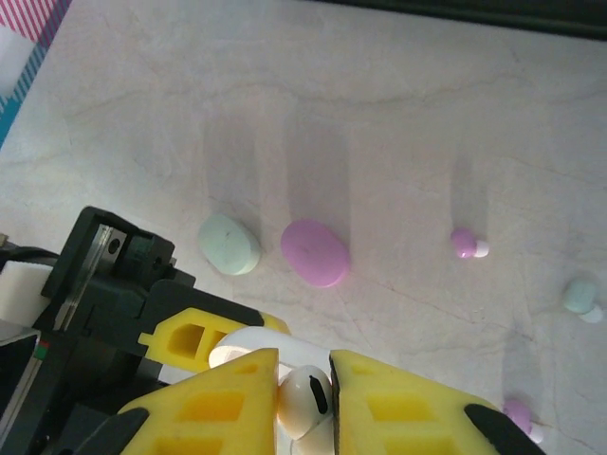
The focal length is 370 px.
**Question:** Taking the pink earbud located at 467,245 as the fixed target, in which direction, right or left, must the pink case located at 316,252 travel within the frame?
**Answer:** Right.

**Question:** Is the pink case located at 316,252 under 2.1 cm wide? Answer yes or no.
**Answer:** No.

**Question:** Which way along the image's horizontal axis does the pale green earbud located at 581,297 need to go to meet the pink case located at 316,252? Reply with left or right.
**Answer:** Left.

